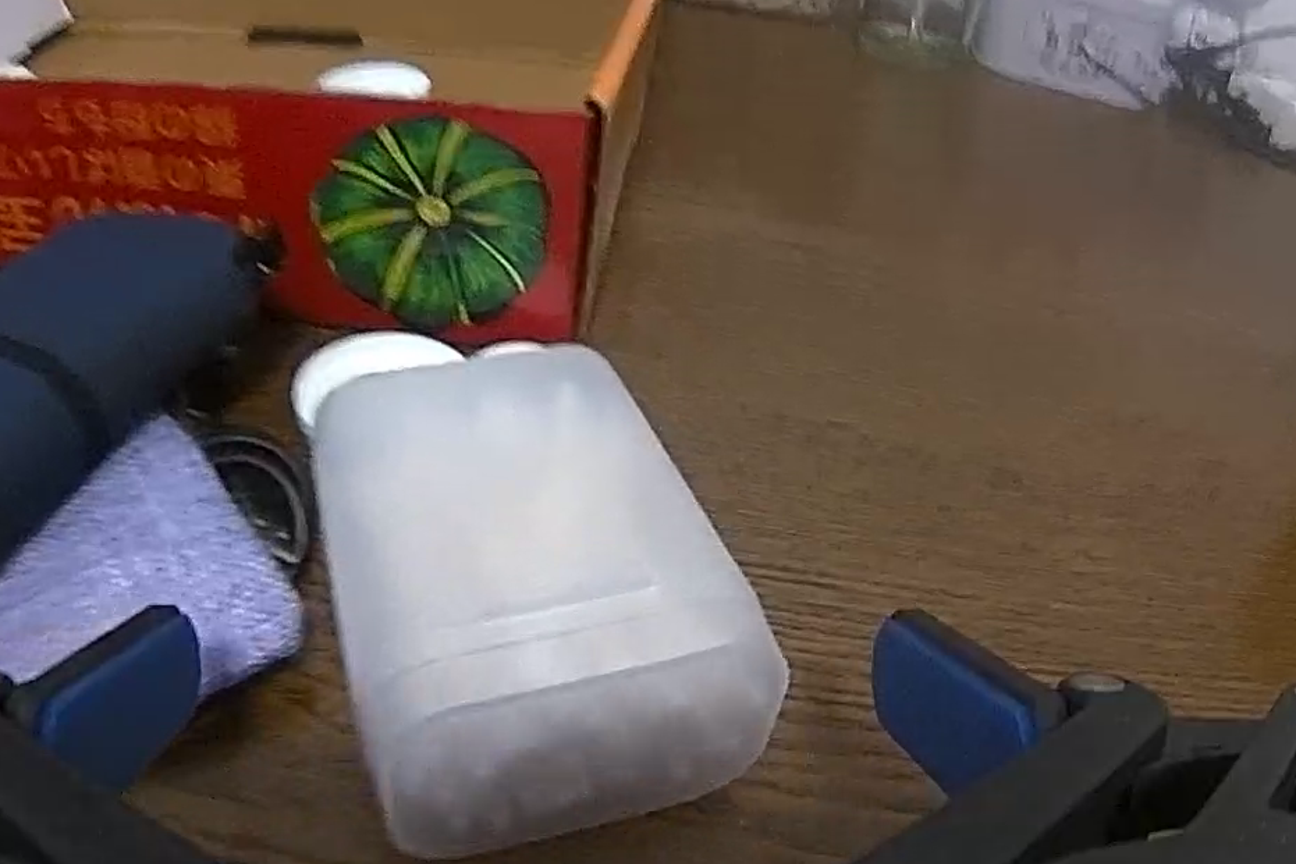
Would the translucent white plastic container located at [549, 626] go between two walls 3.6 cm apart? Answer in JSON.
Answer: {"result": false}
